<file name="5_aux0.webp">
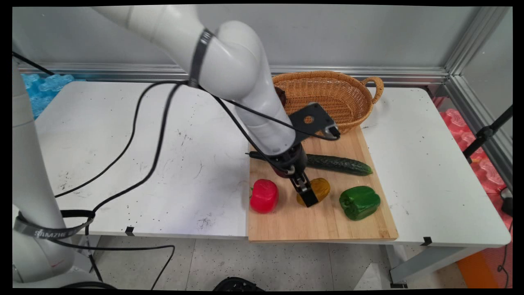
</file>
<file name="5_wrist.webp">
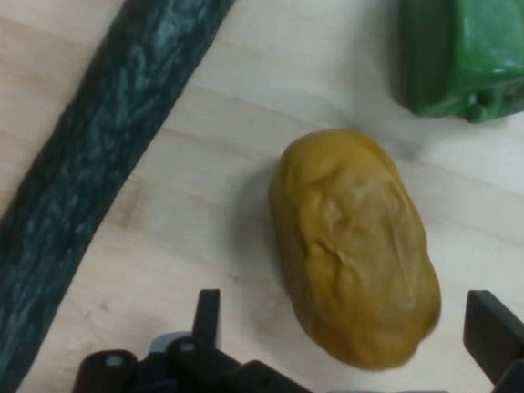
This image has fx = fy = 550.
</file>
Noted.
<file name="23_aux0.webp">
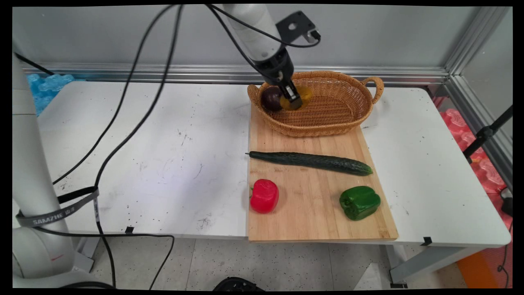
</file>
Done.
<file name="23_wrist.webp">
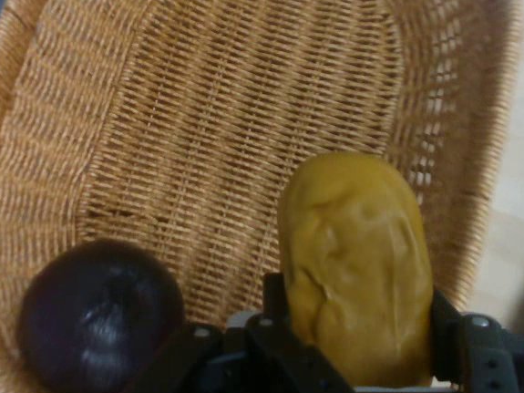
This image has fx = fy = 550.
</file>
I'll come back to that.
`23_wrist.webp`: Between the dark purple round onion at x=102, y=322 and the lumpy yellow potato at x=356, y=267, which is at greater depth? the dark purple round onion
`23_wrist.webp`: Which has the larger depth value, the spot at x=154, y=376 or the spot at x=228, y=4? the spot at x=228, y=4
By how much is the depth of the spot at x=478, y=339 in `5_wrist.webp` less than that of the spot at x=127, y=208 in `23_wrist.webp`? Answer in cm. 15.7 centimeters
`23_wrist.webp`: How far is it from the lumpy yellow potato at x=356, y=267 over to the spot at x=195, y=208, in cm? 18.7 centimeters
